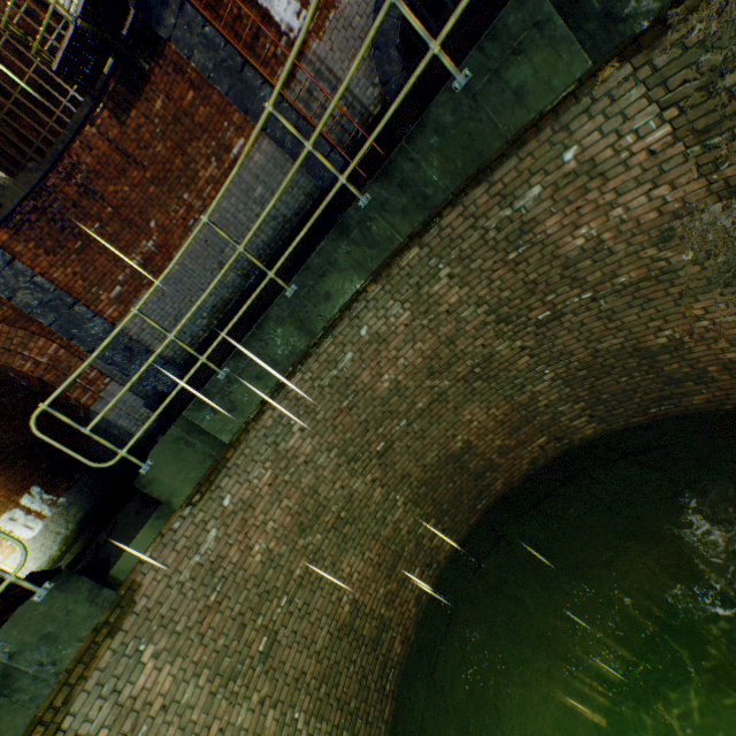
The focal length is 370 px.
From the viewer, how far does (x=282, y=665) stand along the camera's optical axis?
4926 millimetres

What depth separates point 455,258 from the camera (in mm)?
4543

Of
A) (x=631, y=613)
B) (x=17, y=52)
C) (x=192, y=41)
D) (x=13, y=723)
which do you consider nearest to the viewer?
(x=13, y=723)

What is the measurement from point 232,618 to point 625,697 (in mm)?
8504

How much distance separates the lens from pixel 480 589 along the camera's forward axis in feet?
22.1

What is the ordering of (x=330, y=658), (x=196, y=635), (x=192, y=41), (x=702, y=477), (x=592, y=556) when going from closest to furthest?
(x=196, y=635), (x=330, y=658), (x=702, y=477), (x=192, y=41), (x=592, y=556)

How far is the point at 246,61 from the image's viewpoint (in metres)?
6.29

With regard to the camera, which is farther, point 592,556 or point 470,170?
point 592,556

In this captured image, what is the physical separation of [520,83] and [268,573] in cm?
618

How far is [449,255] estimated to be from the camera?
14.9 feet

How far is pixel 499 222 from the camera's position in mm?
4094

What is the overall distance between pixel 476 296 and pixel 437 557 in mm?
4558

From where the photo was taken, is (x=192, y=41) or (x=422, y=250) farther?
(x=192, y=41)

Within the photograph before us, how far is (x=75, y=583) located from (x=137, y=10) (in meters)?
8.44

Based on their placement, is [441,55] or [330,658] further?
[330,658]

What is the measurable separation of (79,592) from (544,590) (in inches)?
294

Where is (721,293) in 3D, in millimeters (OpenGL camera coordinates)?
(3455, 725, -3596)

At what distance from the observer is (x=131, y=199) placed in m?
7.26

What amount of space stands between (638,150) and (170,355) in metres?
8.13

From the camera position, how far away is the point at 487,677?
6539 millimetres

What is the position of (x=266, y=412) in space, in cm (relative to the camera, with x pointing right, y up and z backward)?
(-150, -65, -542)

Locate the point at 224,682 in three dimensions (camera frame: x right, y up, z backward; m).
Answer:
(-1.75, -3.84, -4.49)

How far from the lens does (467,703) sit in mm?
6262
